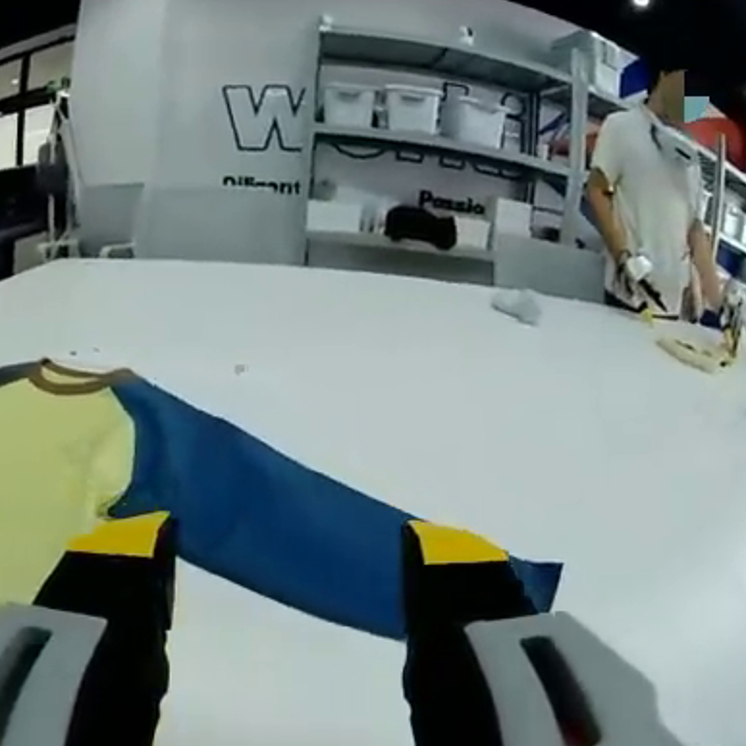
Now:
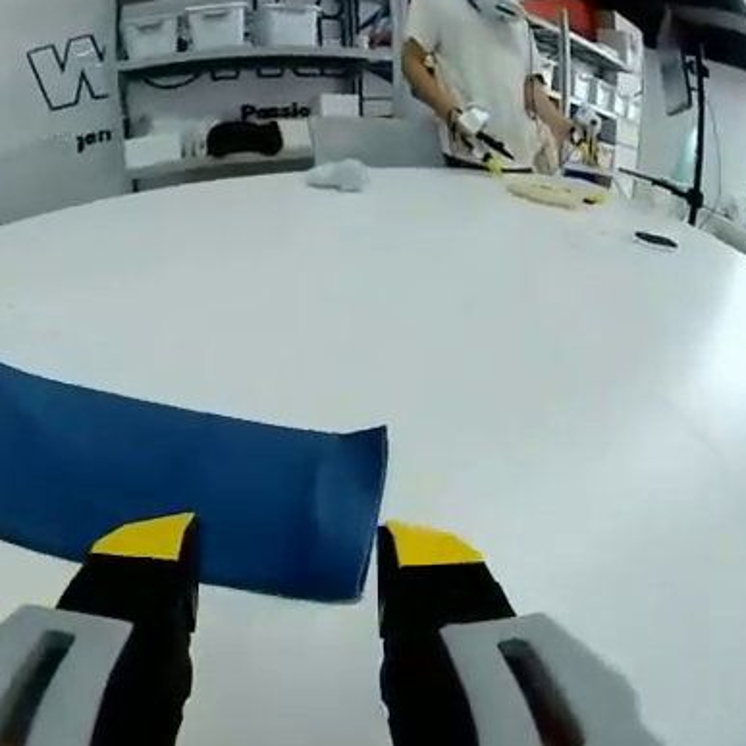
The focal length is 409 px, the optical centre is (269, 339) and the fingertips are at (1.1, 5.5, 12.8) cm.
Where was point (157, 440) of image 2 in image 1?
[369, 529]
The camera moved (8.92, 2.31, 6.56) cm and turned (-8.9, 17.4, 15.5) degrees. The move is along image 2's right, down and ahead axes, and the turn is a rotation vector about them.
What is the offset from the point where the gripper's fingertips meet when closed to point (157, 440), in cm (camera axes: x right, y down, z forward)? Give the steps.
Match in image 1: (369, 529)
Lens distortion: too large to triangulate
Depth ≈ 20.9 cm
Right of the camera ≈ -6.1 cm
Down from the camera ≈ 5.4 cm
From the fingertips = (right, down, depth) - fingertips = (-6.1, 5.4, 20.9) - (1.1, 5.5, 12.8) = (-7.2, -0.1, 8.1) cm
Is that point where the fingertips would close? no
